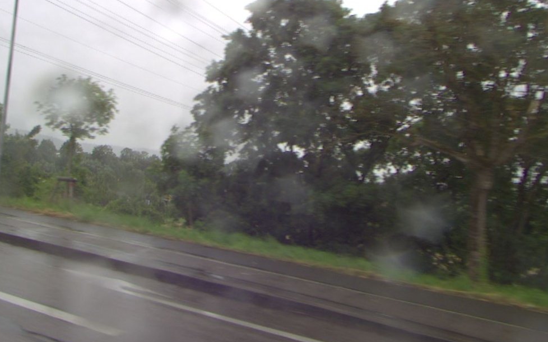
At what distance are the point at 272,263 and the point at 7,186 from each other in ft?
46.6

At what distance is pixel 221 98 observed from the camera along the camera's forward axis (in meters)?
17.5

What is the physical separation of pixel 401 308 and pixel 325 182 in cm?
949

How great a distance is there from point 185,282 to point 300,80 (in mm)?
10656

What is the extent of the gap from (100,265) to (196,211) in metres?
7.51

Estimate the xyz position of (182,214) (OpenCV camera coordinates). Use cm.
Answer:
(-298, 134, 1774)

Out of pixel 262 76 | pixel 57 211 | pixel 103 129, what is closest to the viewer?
pixel 57 211

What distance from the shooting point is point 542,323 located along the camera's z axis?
8924 mm

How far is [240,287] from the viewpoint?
836 cm

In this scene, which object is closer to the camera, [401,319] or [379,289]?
[401,319]

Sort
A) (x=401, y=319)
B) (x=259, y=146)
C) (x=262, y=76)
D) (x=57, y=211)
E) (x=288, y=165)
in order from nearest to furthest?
(x=401, y=319)
(x=57, y=211)
(x=262, y=76)
(x=288, y=165)
(x=259, y=146)

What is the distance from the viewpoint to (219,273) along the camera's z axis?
9202mm

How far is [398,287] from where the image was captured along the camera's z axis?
33.3 ft

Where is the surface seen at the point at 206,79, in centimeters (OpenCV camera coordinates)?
(-236, -303, 1901)

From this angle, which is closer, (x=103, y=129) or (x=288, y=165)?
(x=103, y=129)

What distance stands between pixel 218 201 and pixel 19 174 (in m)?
8.86

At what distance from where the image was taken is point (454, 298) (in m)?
9.90

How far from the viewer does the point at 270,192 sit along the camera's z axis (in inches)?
816

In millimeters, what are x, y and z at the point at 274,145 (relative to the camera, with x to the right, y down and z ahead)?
(-43, -825, 18969)

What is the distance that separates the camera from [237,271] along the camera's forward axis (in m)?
9.50

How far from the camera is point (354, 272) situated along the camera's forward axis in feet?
35.6

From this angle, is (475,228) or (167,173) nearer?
(475,228)

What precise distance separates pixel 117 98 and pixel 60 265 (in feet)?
24.0
